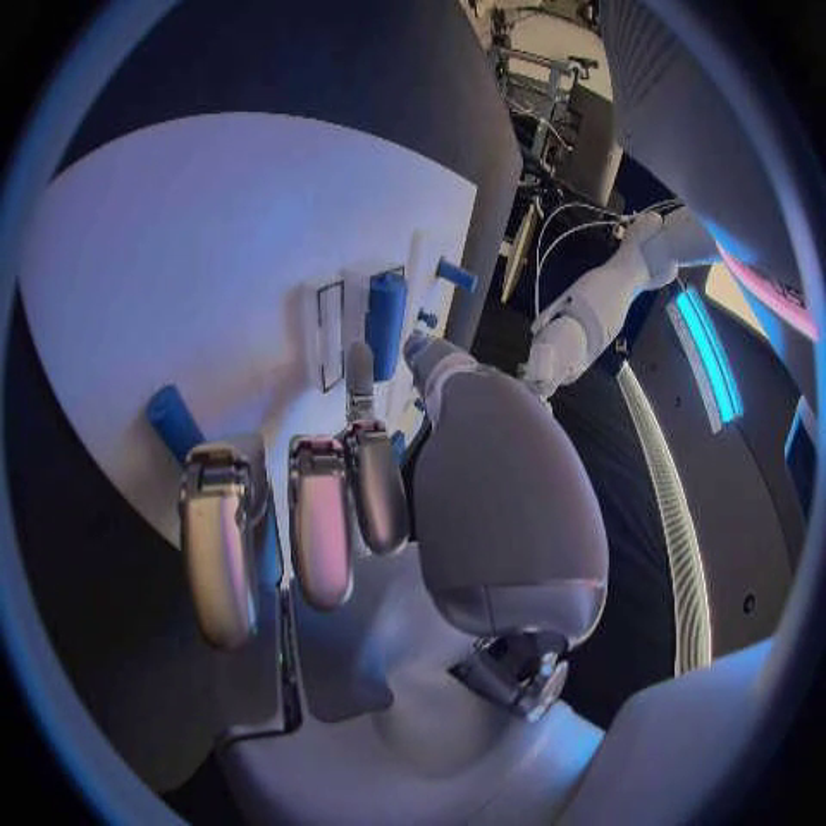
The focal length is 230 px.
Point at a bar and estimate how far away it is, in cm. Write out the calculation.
Position in the image: (384, 319)
Endpoints: (364, 323), (402, 327)
Size in pixels = √((402 − 364)² + (327 − 323)²) = 38 px
Actual size ≈ 2.5 cm
Depth = focal length × actual size ÷ size in pixels = 230 × 2.5 ÷ 38 = 15.1 cm
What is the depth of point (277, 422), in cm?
12.6
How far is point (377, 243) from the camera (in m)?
0.142
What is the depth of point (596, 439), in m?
1.453
